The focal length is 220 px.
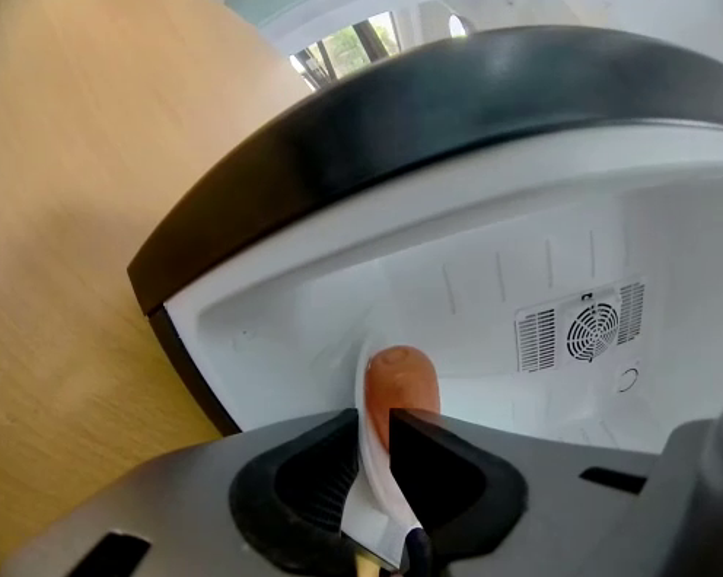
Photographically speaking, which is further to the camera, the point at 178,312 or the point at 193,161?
the point at 193,161

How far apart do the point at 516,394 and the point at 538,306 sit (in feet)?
0.444

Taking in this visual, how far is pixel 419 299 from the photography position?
0.813 ft

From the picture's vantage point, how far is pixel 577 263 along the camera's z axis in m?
0.185

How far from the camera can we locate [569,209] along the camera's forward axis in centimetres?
17.1

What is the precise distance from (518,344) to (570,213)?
0.166 metres

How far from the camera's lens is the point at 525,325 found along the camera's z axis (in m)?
0.223

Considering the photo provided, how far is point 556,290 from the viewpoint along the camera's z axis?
20.1 centimetres

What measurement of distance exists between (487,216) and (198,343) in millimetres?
226

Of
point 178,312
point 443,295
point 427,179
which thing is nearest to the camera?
point 427,179

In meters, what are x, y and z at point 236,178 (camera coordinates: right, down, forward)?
(-0.025, -0.023, 0.040)

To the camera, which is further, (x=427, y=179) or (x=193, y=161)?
(x=193, y=161)

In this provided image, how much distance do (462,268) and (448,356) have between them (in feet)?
0.375

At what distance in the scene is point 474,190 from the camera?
3.1 centimetres

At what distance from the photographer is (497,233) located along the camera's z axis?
0.205m

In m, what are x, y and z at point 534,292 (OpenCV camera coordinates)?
(0.196, 0.002, 0.209)

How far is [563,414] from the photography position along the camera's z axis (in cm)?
23.3
